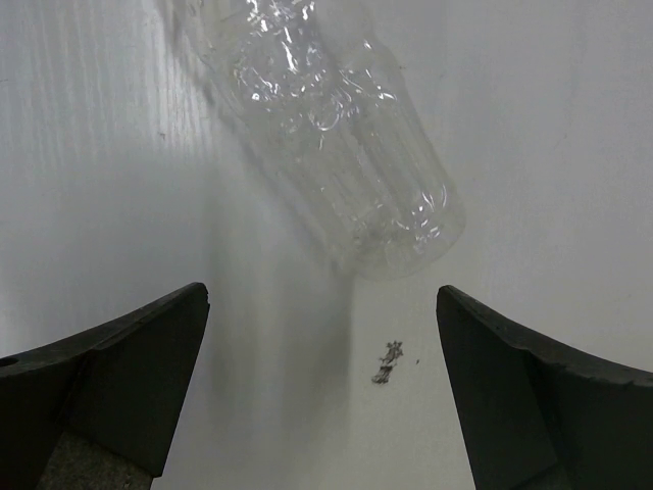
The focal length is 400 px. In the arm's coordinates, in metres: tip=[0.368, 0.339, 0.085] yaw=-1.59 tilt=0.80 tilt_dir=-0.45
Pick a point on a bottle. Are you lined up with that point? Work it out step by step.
Bottle: at (313, 87)
Where the gripper would land if lowered vertically: (274, 260)
Offset right in the image: about 0.021 m
Offset up in the image: about 0.087 m
Image right, in the arm's axes = (cos(yaw), sin(yaw)) = (cos(-1.59), sin(-1.59)) = (-0.019, -1.000)
Image up, in the arm's axes = (-sin(yaw), cos(yaw)) = (1.000, -0.019)
Move = offset right * image right + offset up * image up = 0.021 * (-0.019, -1.000) + 0.087 * (1.000, -0.019) = (0.087, -0.023) m
Goal = tip + move = (0.368, 0.339) + (0.087, -0.023) = (0.455, 0.316) m
Length of the move = sqrt(0.087^2 + (-0.023)^2) = 0.090 m
Lined up (within 0.02 m)? 0.090 >= 0.02, so no
